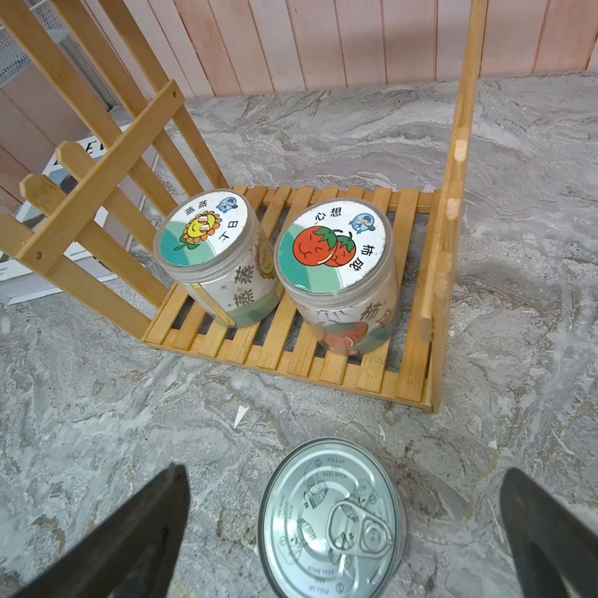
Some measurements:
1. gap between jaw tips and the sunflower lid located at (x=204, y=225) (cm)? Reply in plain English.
Roughly 23.1cm.
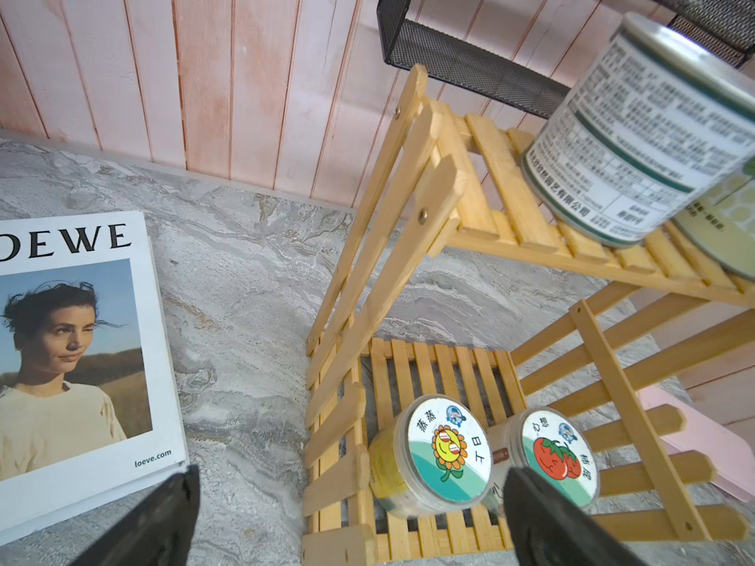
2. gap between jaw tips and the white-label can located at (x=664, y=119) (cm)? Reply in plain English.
Roughly 16.2cm.
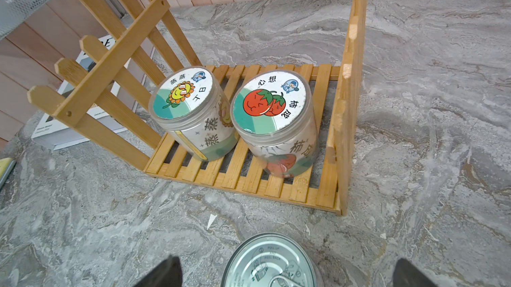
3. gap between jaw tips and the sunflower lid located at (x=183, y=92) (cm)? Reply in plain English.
Roughly 23.2cm.
